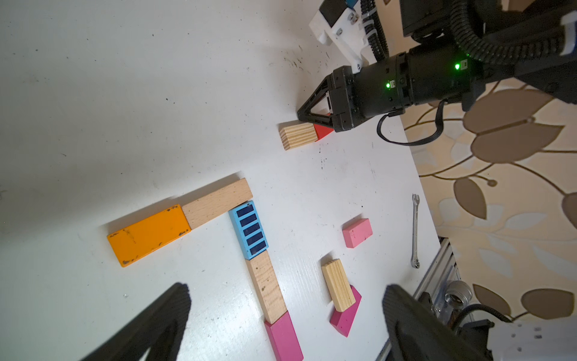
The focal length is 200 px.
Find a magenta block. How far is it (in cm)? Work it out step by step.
Position in the image: (283, 339)
Opposite edges: (271, 344), (296, 335)
Span in the image = √((296 − 271)² + (344 − 335)²) = 27 px
Actual span ≈ 3.1 cm
Distance = focal length × actual span / span in the image = 200 × 3.1 / 27 = 23.0 cm
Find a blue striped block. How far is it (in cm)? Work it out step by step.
Position in the image: (247, 224)
Opposite edges: (240, 205), (257, 254)
Span in the image = √((257 − 240)² + (254 − 205)²) = 52 px
Actual span ≈ 5.7 cm
Distance = focal length × actual span / span in the image = 200 × 5.7 / 52 = 21.9 cm
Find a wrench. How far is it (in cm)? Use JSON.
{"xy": [415, 263], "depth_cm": 44.6}
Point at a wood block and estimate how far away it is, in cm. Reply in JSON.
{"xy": [333, 271], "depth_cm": 29.3}
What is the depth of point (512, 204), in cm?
46.9
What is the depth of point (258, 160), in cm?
27.0
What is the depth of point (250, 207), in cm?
23.8
